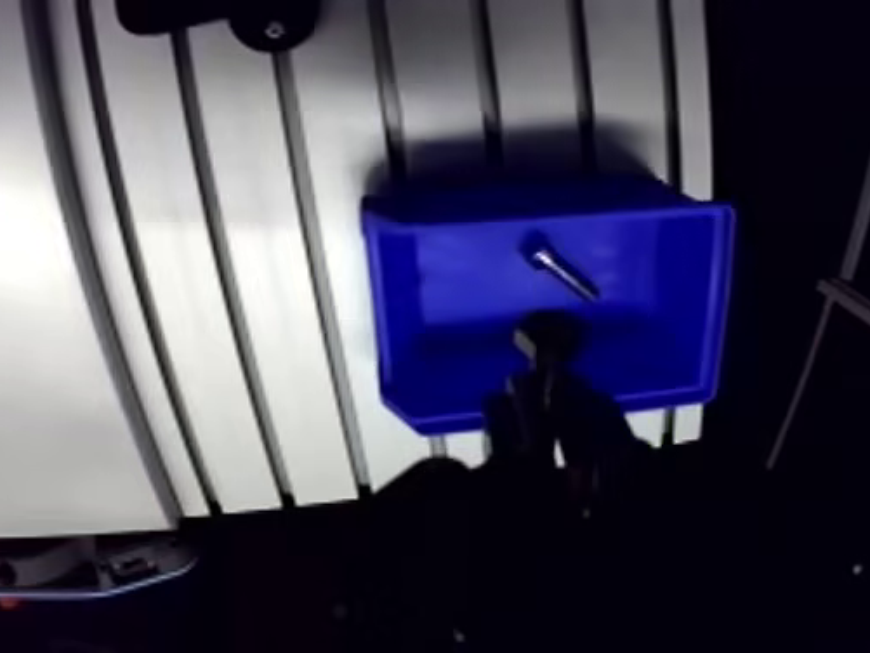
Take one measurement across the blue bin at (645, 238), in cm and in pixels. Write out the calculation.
Actual size ≈ 17.2 cm
Edge pixels: (376, 313), (728, 294)
Apparent size = √((728 - 376)² + (313 - 294)²) = 353 px
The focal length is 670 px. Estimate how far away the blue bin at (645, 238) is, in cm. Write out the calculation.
Distance = focal length · actual size / apparent size = 670 · 17.2 / 353 = 32.6 cm
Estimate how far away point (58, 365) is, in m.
0.347
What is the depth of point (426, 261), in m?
0.351
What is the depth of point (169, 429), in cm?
38.4
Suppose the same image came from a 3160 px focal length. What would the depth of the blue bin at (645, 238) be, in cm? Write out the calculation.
Distance = focal length · actual size / apparent size = 3160 · 17.2 / 353 = 154.0 cm
